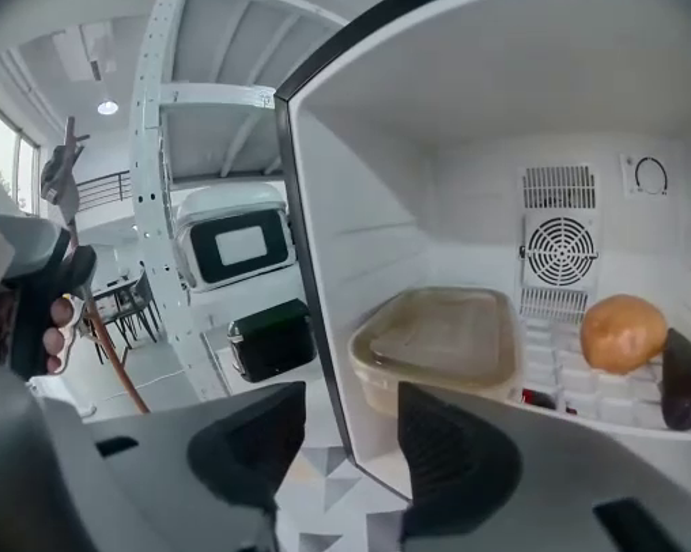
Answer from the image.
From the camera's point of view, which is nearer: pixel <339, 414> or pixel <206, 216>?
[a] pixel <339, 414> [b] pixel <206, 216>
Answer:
a
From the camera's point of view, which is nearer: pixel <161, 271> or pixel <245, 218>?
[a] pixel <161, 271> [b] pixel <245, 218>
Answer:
a
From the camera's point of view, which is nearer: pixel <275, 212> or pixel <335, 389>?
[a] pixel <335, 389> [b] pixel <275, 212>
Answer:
a
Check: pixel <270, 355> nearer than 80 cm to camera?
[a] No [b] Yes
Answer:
b
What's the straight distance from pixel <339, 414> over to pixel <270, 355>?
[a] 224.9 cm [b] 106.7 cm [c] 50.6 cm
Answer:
c
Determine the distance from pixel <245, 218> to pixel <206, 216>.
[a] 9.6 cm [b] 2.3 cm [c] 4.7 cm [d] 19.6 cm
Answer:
a
